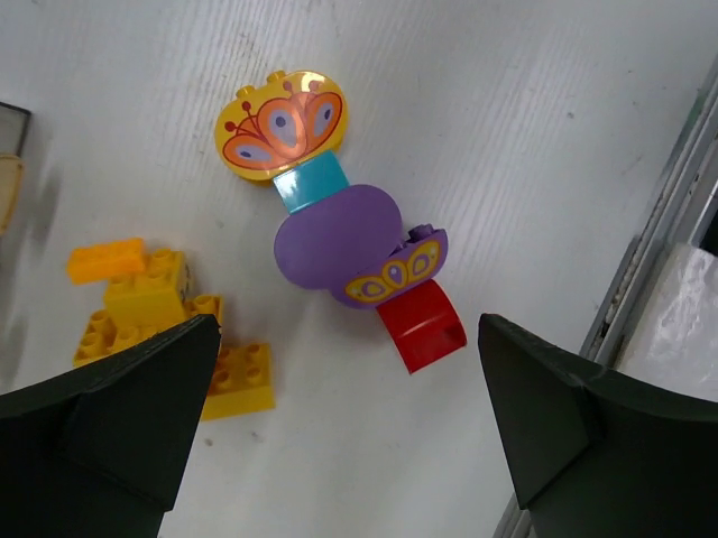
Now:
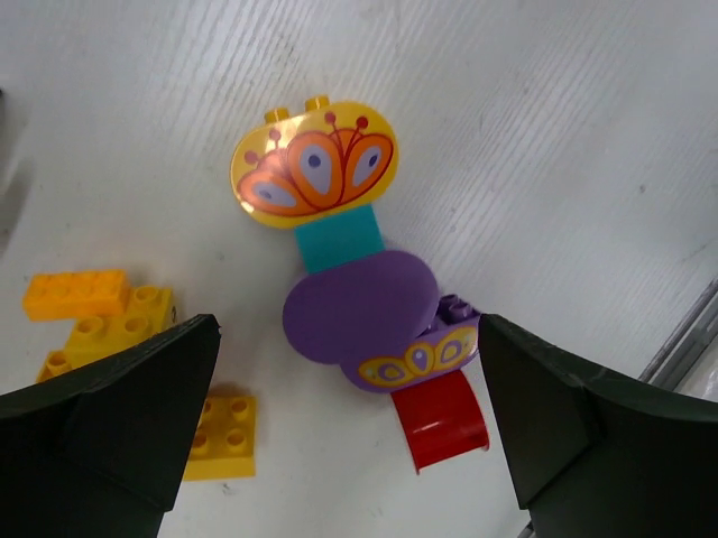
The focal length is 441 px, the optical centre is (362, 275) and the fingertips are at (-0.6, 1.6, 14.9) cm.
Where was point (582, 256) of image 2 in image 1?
[530, 181]
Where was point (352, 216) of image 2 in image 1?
[318, 162]
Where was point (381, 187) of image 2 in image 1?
[339, 134]
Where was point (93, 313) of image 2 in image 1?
[122, 270]
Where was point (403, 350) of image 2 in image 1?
[380, 268]
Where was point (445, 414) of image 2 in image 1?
[425, 318]
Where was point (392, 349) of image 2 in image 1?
[369, 267]
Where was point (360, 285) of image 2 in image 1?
[334, 216]
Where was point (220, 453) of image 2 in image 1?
[241, 385]
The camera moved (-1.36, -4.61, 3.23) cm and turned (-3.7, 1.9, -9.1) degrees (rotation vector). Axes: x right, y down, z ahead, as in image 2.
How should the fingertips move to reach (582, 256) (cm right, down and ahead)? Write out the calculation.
Match in image 1: (530, 181)
Lens distortion: small
Corrected for the turn = (530, 181) rotated by (3.7, -1.9, 9.1) degrees = (531, 179)
Disparity in y = 179 - 256 = -77 px
Pixels from centre = 179 - 275 = -96 px
Depth = (focal length * move down - pixels from centre * move ahead) / disparity = (441 * (-4.61) - (-96) * 3.23) / (-77) = (-2033.01 - (-310.08)) / (-77) = -1722.93 / (-77) = 22.4 cm
Right of the camera ≈ 11.4 cm
Down from the camera ≈ -1.0 cm
From the fingertips = (right, down, depth) - fingertips = (11.4, -1.0, 22.4) - (-0.6, 1.6, 14.9) = (12.0, -2.6, 7.5) cm
If I closed now, would that point be between the fingertips? no
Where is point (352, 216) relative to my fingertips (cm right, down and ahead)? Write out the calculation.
Match in image 1: (318, 162)
Lens distortion: small
Corrected for the turn = (318, 162) rotated by (3.7, -1.9, 9.1) degrees = (323, 124)
Disparity in y = 124 - 216 = -92 px
Pixels from centre = 124 - 275 = -151 px
Depth = (focal length * move down - pixels from centre * move ahead) / disparity = (441 * (-4.61) - (-151) * 3.23) / (-92) = (-2033.01 - (-487.73)) / (-92) = -1545.28 / (-92) = 16.8 cm
Right of the camera = (x - centre x) * depth / focal length = (352 - 362) * 16.8 / 441 = -0.4 cm
Down from the camera = (y - centre y) * depth / focal length = (216 - 275) * 16.8 / 441 = -2.2 cm
From the fingertips = (right, down, depth) - fingertips = (-0.4, -2.2, 16.8) - (-0.6, 1.6, 14.9) = (0.2, -3.8, 1.9) cm
If I closed now, would that point be between the fingertips? no
